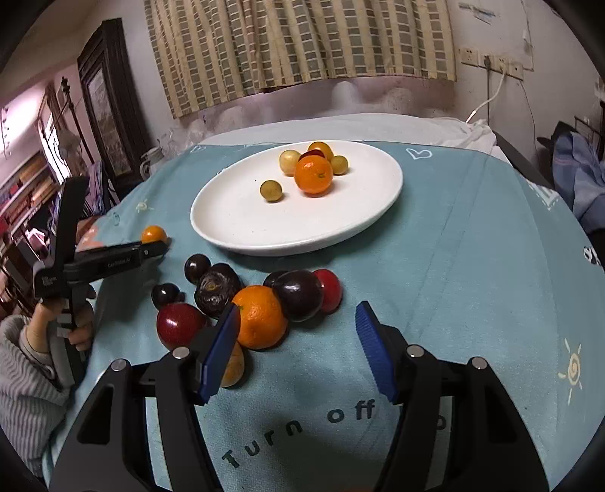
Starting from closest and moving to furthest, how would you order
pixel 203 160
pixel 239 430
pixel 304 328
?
pixel 239 430 → pixel 304 328 → pixel 203 160

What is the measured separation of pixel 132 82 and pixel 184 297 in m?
1.747

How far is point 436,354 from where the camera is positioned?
0.117 metres

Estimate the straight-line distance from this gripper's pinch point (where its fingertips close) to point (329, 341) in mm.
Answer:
38

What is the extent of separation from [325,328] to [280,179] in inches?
9.43

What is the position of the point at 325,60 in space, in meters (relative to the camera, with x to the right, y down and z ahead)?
(0.107, -0.768, 0.726)

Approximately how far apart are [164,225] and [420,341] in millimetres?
361

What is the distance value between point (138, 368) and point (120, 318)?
19.5 centimetres

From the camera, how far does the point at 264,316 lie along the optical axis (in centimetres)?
14.1

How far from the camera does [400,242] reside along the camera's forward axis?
0.643ft

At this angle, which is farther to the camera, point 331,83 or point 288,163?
point 331,83

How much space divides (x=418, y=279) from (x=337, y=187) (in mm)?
162

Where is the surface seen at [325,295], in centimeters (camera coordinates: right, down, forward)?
(1.8, 3.3, 15.7)

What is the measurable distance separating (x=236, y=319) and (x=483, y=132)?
531 millimetres

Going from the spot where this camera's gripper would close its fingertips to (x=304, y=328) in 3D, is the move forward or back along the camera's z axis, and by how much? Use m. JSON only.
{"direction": "forward", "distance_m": 0.031}

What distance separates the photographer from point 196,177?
432 millimetres

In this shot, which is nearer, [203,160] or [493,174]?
[493,174]

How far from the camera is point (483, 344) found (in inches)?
4.15

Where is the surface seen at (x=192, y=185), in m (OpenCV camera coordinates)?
(-0.206, -0.120, 0.406)

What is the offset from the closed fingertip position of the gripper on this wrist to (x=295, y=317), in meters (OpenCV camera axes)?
(-0.004, 0.008, 0.012)

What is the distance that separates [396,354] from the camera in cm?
7.4

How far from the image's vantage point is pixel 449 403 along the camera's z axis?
0.091 metres

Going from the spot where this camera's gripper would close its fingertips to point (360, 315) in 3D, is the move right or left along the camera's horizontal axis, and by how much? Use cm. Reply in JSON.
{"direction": "right", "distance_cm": 3.0}

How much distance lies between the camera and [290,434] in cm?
10.3

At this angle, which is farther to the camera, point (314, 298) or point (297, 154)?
point (297, 154)

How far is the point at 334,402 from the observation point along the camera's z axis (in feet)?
0.378

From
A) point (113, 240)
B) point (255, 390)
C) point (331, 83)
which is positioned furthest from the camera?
point (331, 83)
